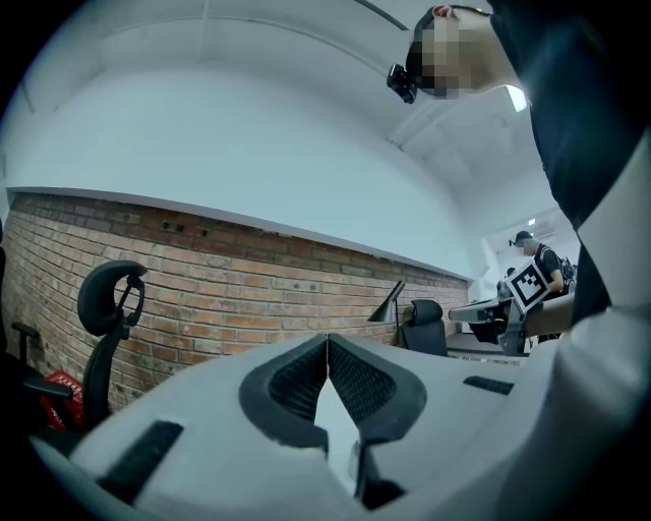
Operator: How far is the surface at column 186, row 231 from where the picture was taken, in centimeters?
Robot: The surface at column 186, row 231 sits about 51.3 centimeters away.
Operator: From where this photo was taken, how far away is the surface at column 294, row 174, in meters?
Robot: The camera is 0.666 meters from the surface at column 294, row 174.
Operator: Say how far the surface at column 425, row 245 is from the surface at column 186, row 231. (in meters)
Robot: About 1.507 meters, straight-line.
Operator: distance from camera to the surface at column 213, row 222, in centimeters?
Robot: It's roughly 57.4 centimeters from the lens.
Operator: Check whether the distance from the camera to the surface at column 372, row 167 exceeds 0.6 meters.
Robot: yes
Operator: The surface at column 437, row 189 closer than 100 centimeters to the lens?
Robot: no
